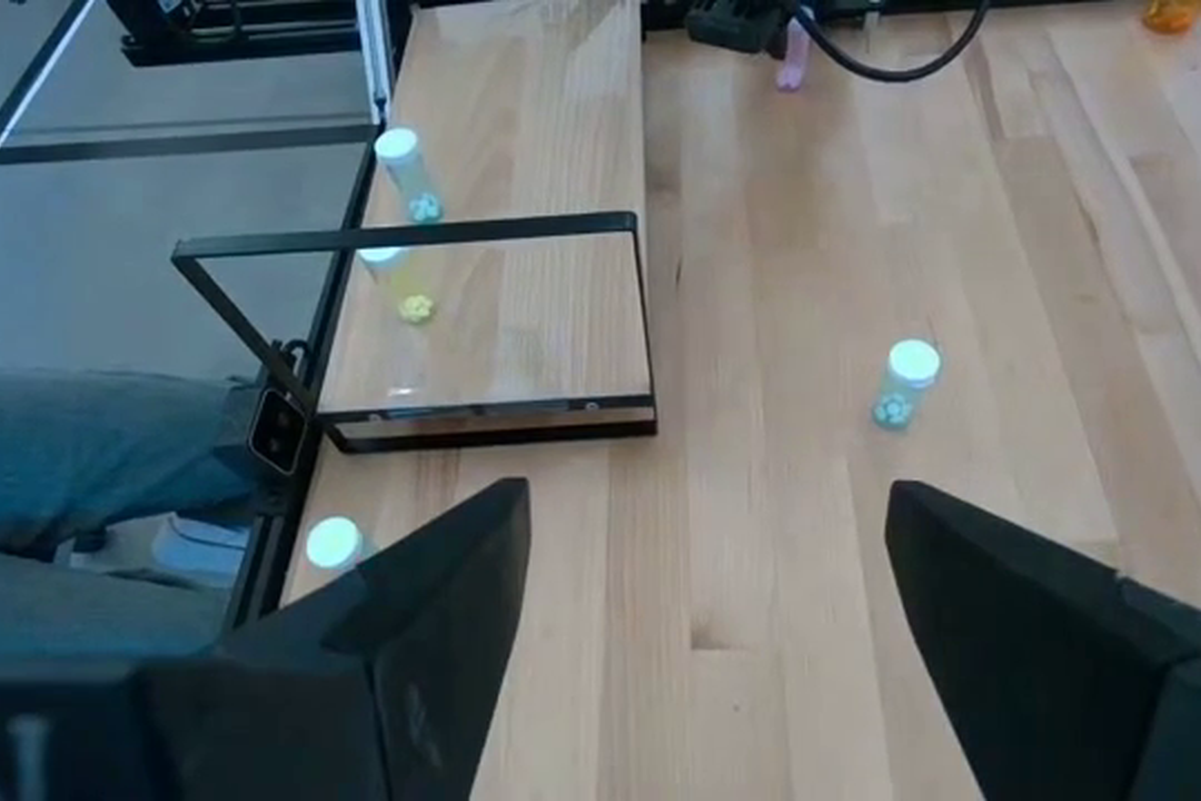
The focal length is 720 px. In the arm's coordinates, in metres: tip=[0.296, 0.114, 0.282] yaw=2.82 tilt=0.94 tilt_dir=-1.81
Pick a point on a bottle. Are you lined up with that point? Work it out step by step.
Bottle: at (915, 359)
Spot straight below the gripper: (731, 752)
Offset right in the image ≈ 0.111 m
Offset up in the image ≈ 0.185 m
Image right, in the arm's axes = (cos(yaw), sin(yaw)) = (cos(2.82), sin(2.82)) = (-0.949, 0.316)
Image up, in the arm's axes = (-sin(yaw), cos(yaw)) = (-0.316, -0.949)
Move = offset right × image right + offset up × image up = 0.111 × (-0.949, 0.316) + 0.185 × (-0.316, -0.949) = (-0.164, -0.140) m
Target = tip + move = (0.296, 0.114) + (-0.164, -0.140) = (0.132, -0.026) m
Length of the move = √((-0.164)² + (-0.140)²) = 0.216 m
Lined up (within 0.02 m)? 0.216 ≥ 0.02, so no
